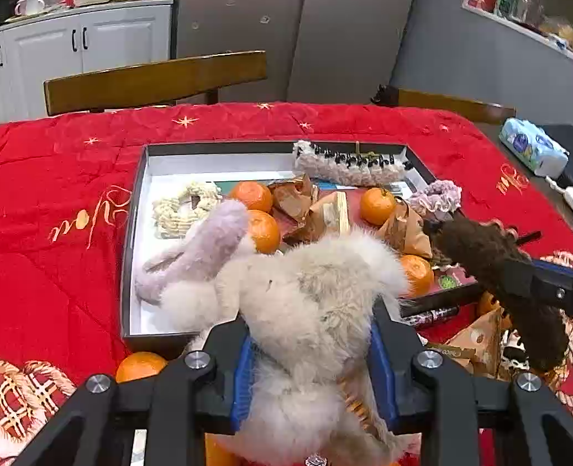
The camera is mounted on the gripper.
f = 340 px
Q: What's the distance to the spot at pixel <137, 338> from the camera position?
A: 0.184 m.
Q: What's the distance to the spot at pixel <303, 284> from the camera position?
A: 0.101 m.
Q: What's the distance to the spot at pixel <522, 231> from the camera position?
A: 0.368 m.
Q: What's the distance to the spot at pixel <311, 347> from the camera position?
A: 0.091 m.
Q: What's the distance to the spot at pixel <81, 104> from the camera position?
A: 0.546 m.
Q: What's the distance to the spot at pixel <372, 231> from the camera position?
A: 0.325 m.
